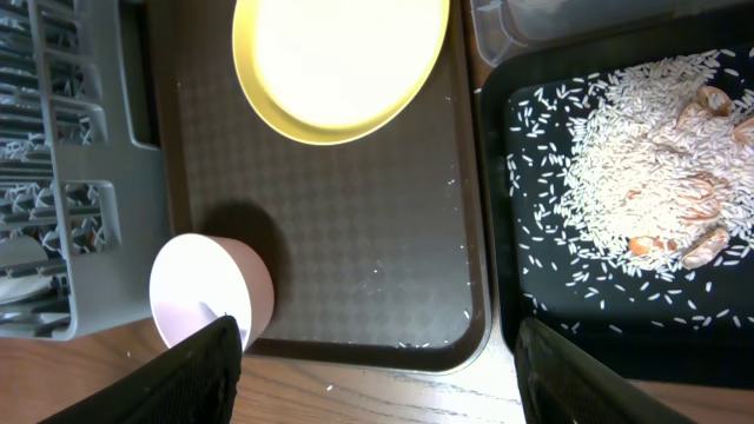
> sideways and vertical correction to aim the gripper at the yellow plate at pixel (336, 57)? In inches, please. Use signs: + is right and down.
(-1.2, -2.2)
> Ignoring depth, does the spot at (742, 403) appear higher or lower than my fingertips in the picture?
lower
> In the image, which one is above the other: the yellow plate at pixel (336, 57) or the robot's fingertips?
the yellow plate at pixel (336, 57)
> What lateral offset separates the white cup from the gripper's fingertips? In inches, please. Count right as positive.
-6.3
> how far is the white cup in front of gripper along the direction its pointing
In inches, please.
9.2
